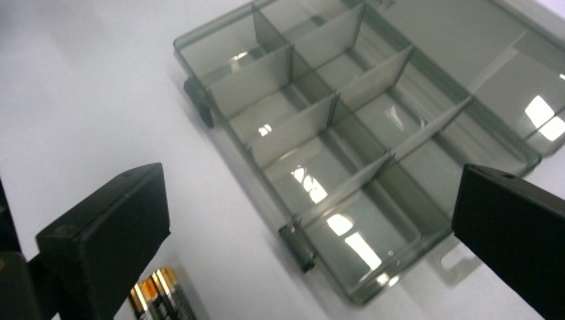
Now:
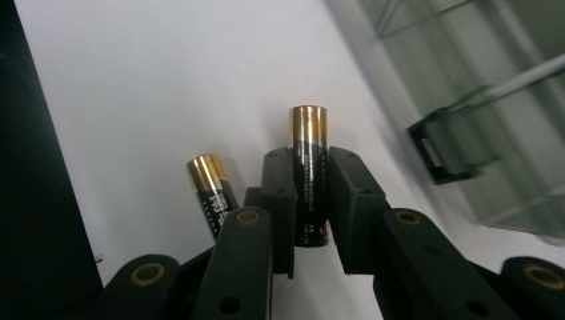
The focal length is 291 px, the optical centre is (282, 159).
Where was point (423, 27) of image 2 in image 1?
[260, 179]
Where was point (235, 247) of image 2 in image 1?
on the gripper
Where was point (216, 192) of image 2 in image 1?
[146, 310]
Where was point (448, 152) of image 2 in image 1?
[295, 254]
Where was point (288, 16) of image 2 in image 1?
[195, 167]
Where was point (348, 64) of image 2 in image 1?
[239, 194]
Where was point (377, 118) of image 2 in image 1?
[263, 229]
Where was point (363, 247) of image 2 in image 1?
on the gripper
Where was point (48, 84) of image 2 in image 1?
[26, 247]
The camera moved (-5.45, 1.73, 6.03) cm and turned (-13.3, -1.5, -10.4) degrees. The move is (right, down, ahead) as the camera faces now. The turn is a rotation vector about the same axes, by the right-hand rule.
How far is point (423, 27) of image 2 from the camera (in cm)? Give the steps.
Match in image 1: (260, 179)
Lens distortion: small
Corrected for the turn = (260, 179) rotated by (13.3, 1.5, 10.4) degrees = (270, 108)
Shift in x = 270 − 423 = -153 px
Pixels from centre = 270 − 282 = -12 px
Depth = (focal length × move right − pixels from centre × move ahead) / shift = (291 × (-5.45) − (-12) × 6.03) / (-153) = (-1585.95 − (-72.36)) / (-153) = -1513.59 / (-153) = 9.9 cm
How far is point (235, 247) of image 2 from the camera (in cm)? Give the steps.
Match in image 1: it moves with the camera, so can't triangulate
Depth ≈ 6.1 cm
